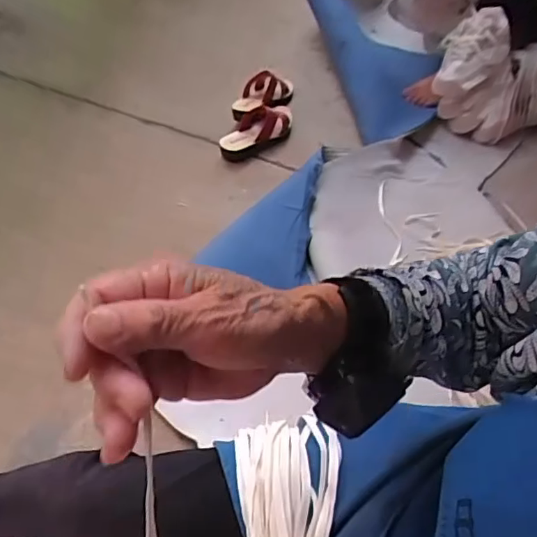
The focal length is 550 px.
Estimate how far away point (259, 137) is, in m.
1.309
